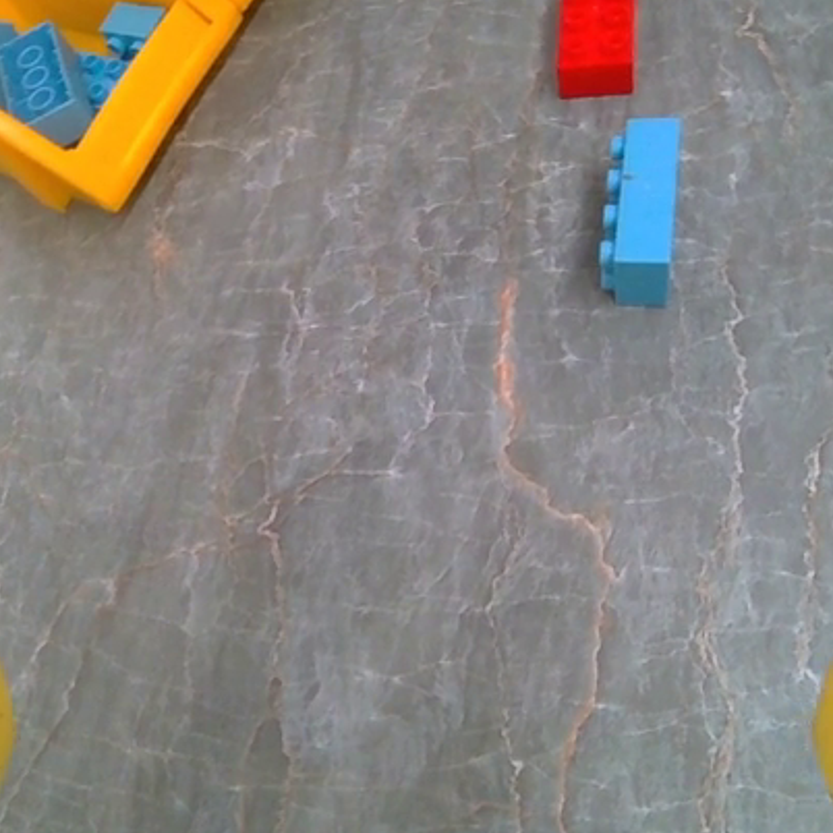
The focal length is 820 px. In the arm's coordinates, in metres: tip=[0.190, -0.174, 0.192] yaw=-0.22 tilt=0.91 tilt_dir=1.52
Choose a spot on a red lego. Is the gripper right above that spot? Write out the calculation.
Red lego: at (595, 21)
Where the gripper would land: (545, 745)
Error right in the image ≈ 0.047 m
Error up in the image ≈ 0.283 m
Image right, in the arm's axes = (cos(yaw), sin(yaw)) = (cos(-0.22), sin(-0.22)) = (0.976, -0.218)
Image up, in the arm's axes = (-sin(yaw), cos(yaw)) = (0.218, 0.976)
Move = error right × image right + error up × image up = 0.047 × (0.976, -0.218) + 0.283 × (0.218, 0.976) = (0.108, 0.266) m
New position = tip + move = (0.190, -0.174) + (0.108, 0.266) = (0.298, 0.092) m
Distance to move = √(0.108² + 0.266²) = 0.287 m
Lined up (within 0.02 m)? 0.287 ≥ 0.02, so no
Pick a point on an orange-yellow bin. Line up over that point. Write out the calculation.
Orange-yellow bin: at (17, 139)
Where the gripper would land: (545, 745)
Error right in the image ≈ -0.196 m
Error up in the image ≈ 0.234 m
Image right, in the arm's axes = (cos(yaw), sin(yaw)) = (cos(-0.22), sin(-0.22)) = (0.976, -0.218)
Image up, in the arm's axes = (-sin(yaw), cos(yaw)) = (0.218, 0.976)
Move = error right × image right + error up × image up = -0.196 × (0.976, -0.218) + 0.234 × (0.218, 0.976) = (-0.140, 0.271) m
New position = tip + move = (0.190, -0.174) + (-0.140, 0.271) = (0.050, 0.097) m
Distance to move = √((-0.140)² + 0.271²) = 0.305 m
Already lined up (within 0.02 m)? 0.305 ≥ 0.02, so no
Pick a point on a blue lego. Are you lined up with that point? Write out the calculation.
Blue lego: at (641, 208)
Where the gripper would land: (545, 745)
Error right in the image ≈ 0.051 m
Error up in the image ≈ 0.174 m
Image right, in the arm's axes = (cos(yaw), sin(yaw)) = (cos(-0.22), sin(-0.22)) = (0.976, -0.218)
Image up, in the arm's axes = (-sin(yaw), cos(yaw)) = (0.218, 0.976)
Move = error right × image right + error up × image up = 0.051 × (0.976, -0.218) + 0.174 × (0.218, 0.976) = (0.088, 0.159) m
New position = tip + move = (0.190, -0.174) + (0.088, 0.159) = (0.278, -0.015) m
Distance to move = √(0.088² + 0.159²) = 0.182 m
Lined up (within 0.02 m)? 0.182 ≥ 0.02, so no
